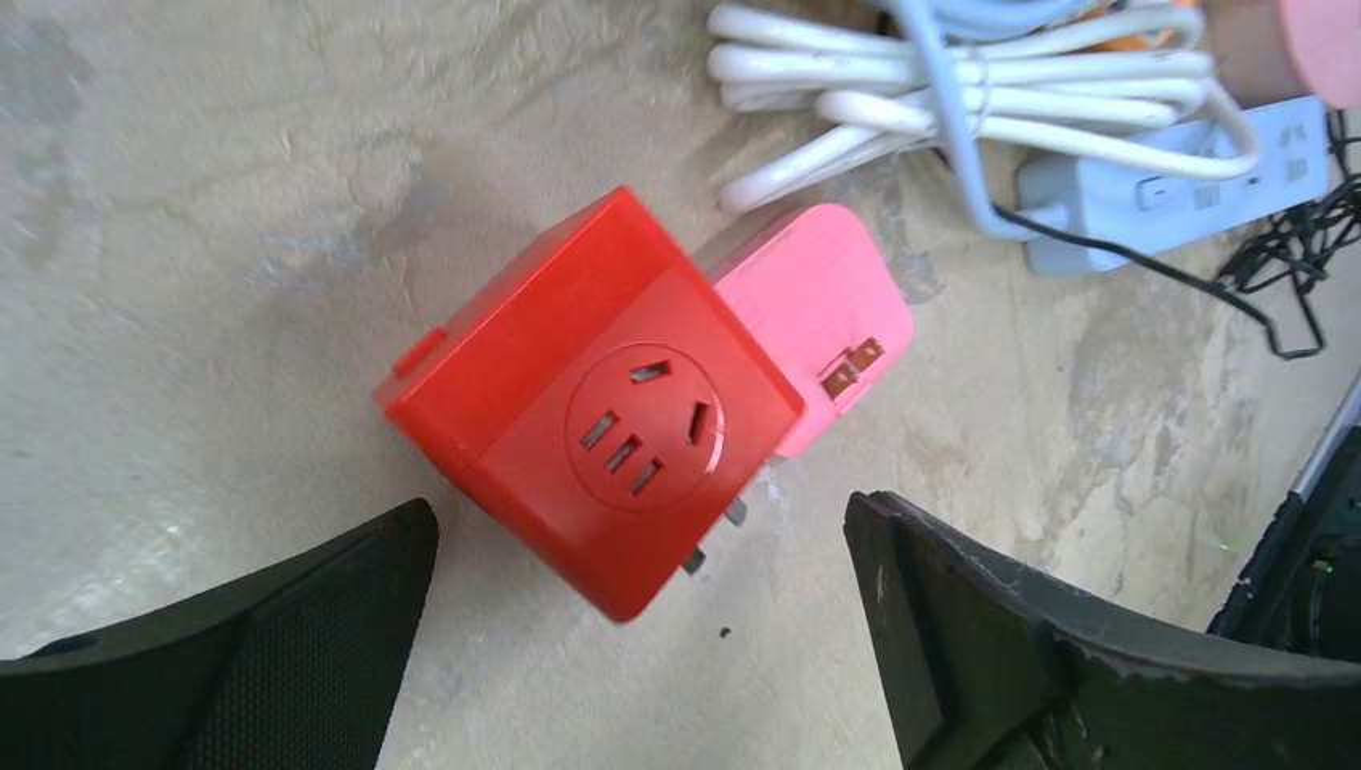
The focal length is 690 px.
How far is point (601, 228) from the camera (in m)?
0.120
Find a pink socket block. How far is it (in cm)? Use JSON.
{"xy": [809, 295], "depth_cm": 19.4}
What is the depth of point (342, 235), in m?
0.154
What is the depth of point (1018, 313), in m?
0.257
